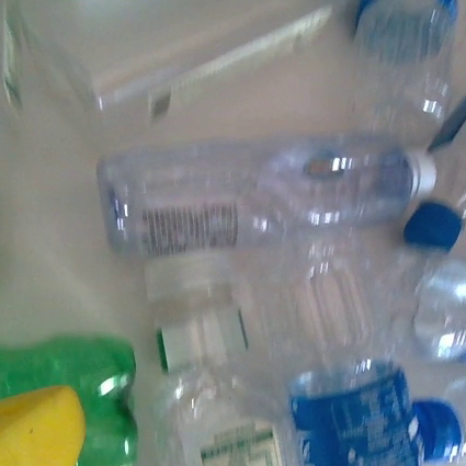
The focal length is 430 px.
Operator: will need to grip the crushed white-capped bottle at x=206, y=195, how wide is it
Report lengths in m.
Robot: 0.049 m
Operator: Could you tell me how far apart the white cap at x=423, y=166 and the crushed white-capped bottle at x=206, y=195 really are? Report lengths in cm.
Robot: 13.2 cm
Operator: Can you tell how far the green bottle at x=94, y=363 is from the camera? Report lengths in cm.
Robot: 16.4 cm
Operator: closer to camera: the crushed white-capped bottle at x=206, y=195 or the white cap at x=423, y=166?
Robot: The crushed white-capped bottle
